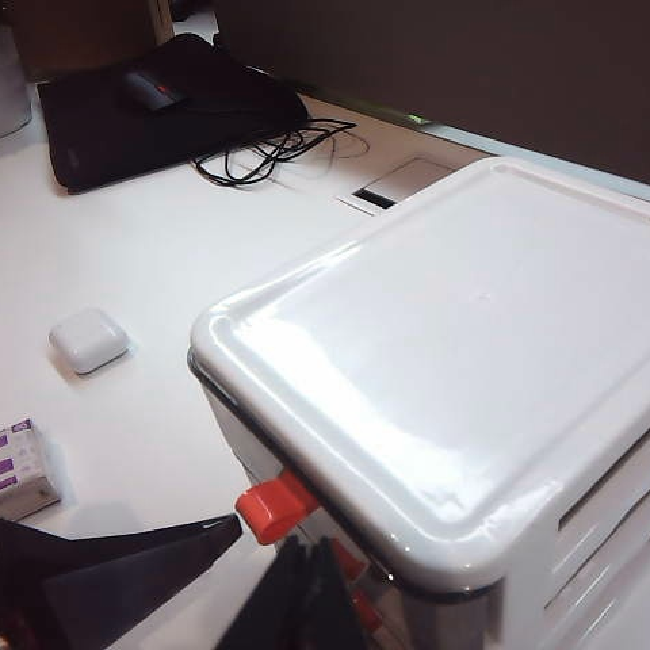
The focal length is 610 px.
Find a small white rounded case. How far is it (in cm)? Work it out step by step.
Pixel: (88, 340)
Edges: (65, 360), (112, 320)
Size in the image = √((112 − 65)² + (360 − 320)²) = 62 px
Real size ≈ 4.2 cm
Distance from the camera = focal length × real size ÷ size in the image = 610 × 4.2 ÷ 62 = 41.3 cm
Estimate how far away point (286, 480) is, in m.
0.191
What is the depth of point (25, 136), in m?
0.807
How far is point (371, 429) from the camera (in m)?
0.172
